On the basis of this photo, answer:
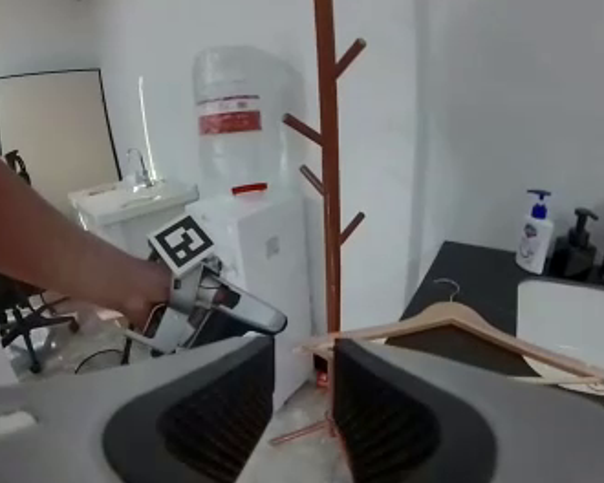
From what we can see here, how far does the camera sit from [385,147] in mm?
684

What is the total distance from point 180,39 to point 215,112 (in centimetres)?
74.2

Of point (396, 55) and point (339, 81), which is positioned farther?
point (339, 81)

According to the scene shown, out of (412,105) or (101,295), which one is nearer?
(101,295)

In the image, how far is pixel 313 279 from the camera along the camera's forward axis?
104.3 cm

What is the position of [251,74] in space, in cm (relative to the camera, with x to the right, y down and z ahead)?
(-14.5, -46.9, 68.4)

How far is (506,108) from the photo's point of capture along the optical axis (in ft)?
1.546

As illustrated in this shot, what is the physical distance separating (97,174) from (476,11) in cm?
267.6

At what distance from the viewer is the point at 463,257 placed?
23.17 inches

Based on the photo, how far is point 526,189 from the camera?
50.9 centimetres

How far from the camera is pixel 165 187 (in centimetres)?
142.4

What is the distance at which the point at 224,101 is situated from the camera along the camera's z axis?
688mm

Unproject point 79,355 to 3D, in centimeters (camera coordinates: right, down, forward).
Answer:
(-127.6, 69.9, 132.0)

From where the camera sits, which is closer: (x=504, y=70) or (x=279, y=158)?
(x=504, y=70)

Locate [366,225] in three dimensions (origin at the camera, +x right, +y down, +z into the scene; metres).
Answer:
(0.195, -0.044, 0.814)

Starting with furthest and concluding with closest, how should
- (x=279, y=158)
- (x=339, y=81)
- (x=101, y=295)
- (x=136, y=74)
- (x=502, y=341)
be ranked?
1. (x=136, y=74)
2. (x=279, y=158)
3. (x=339, y=81)
4. (x=502, y=341)
5. (x=101, y=295)

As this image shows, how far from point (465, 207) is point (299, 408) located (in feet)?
3.271

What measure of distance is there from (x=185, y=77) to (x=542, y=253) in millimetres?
1453

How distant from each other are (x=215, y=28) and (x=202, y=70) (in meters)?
0.409

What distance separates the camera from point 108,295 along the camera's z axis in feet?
0.922

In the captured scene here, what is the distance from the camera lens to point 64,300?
184.1 centimetres

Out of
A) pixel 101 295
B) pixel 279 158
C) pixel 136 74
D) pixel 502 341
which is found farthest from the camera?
pixel 136 74

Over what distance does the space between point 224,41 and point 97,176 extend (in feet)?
6.110
